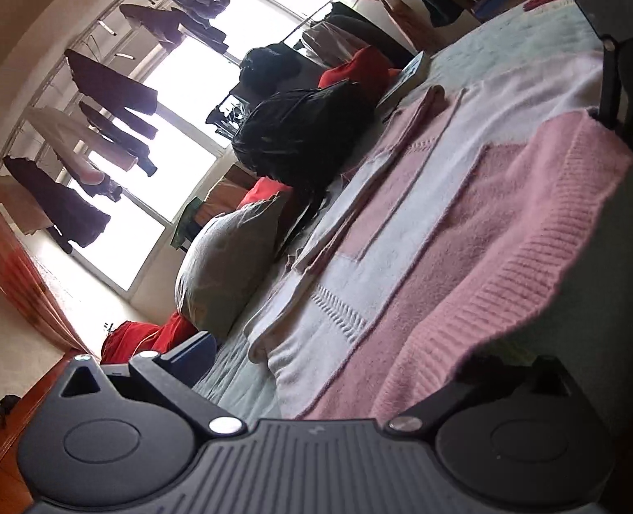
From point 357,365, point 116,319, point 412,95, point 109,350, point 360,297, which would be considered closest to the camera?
point 357,365

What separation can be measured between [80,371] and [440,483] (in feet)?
0.33

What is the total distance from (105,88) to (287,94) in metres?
1.37

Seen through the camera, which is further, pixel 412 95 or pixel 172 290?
pixel 172 290

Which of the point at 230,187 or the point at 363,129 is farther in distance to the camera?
the point at 230,187

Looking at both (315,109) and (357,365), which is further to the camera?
(315,109)

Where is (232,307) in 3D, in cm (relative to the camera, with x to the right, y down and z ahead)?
(-21.2, 12.7, 74.2)

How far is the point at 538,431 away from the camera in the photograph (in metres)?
0.05

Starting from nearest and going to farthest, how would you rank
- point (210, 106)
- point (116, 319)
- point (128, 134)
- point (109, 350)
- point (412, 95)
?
1. point (412, 95)
2. point (109, 350)
3. point (128, 134)
4. point (116, 319)
5. point (210, 106)

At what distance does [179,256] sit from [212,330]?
194.5cm

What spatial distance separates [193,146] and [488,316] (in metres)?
2.83

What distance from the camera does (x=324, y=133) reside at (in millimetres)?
726

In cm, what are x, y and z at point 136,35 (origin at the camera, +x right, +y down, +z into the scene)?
(-153.3, -191.3, 176.0)

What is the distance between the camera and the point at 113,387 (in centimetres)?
6.6

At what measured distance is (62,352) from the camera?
1218 mm

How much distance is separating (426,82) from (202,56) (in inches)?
102.93

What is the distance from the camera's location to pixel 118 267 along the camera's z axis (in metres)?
2.41

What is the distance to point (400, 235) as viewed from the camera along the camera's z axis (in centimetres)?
27.5

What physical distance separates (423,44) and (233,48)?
1720 mm

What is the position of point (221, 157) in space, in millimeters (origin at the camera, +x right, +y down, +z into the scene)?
(-823, -862, 2480)

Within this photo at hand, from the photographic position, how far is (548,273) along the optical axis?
8.3cm

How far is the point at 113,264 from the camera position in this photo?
2.39 m

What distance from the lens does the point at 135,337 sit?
3.536 feet
